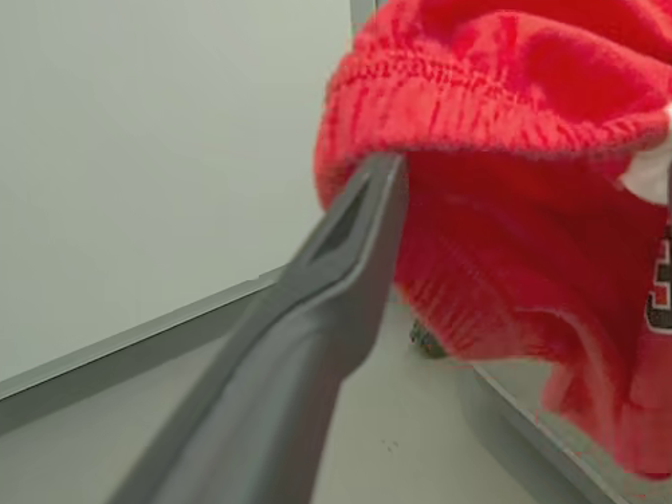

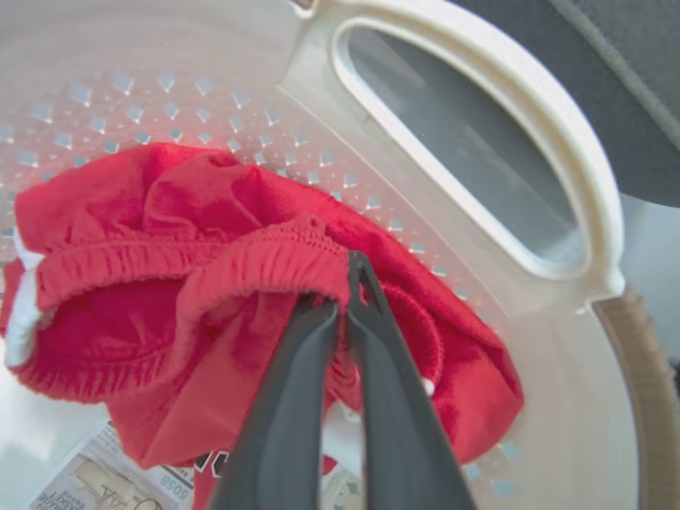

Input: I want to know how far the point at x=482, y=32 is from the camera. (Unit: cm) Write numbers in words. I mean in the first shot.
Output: Twelve centimetres.
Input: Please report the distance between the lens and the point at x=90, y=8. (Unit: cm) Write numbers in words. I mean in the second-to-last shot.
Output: Sixty-two centimetres.
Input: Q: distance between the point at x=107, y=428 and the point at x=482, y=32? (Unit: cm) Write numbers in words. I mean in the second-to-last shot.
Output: Seventy-six centimetres.
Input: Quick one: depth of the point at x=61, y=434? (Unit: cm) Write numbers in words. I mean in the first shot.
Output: Eighty centimetres.
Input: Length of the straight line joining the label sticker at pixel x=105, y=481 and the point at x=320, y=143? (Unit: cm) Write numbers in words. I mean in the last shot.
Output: Nineteen centimetres.
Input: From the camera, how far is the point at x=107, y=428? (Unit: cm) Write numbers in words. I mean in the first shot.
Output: Eighty centimetres.
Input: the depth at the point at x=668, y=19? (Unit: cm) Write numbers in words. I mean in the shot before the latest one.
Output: Thirteen centimetres.
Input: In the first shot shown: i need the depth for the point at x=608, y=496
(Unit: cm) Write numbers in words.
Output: Fifty-two centimetres.
